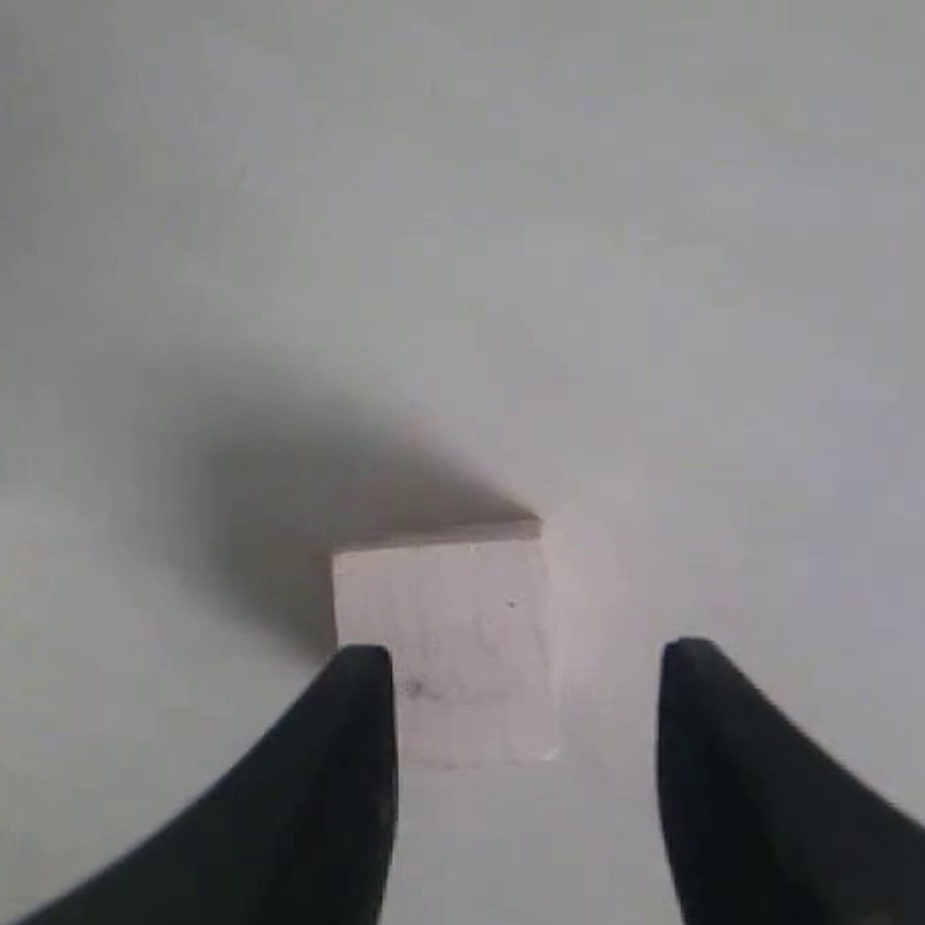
The left/right gap between the gripper fingers and the smallest tan cube at (453,601) measures 1.2 cm to the left.
To be level with the smallest tan cube at (453,601), the gripper must still advance 5.5 cm.
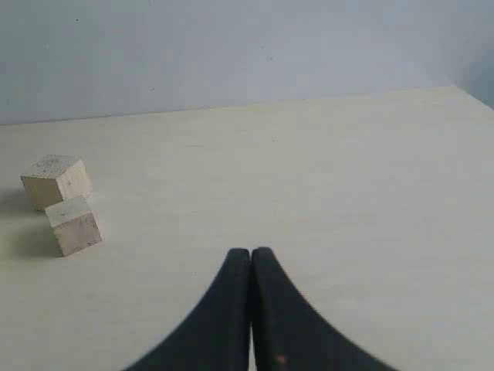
The left/right gap between the gripper fingers and the smallest tan cube at (71,216) measures 17.6 cm to the left.
To be level with the smallest tan cube at (71,216), the gripper must still advance 25.0 cm.
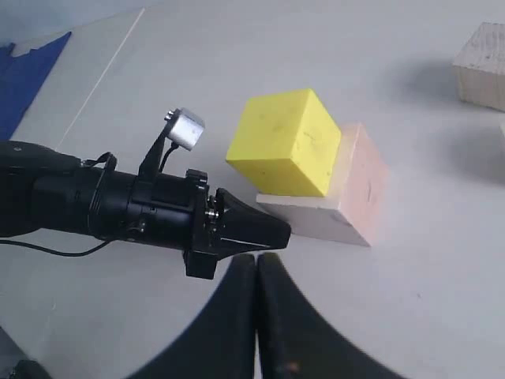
The left/right gap between the gripper fingers and the yellow cube at (286,141) measures 2.6 cm to the right.
To be level with the yellow cube at (286,141), the gripper must still advance 16.9 cm.
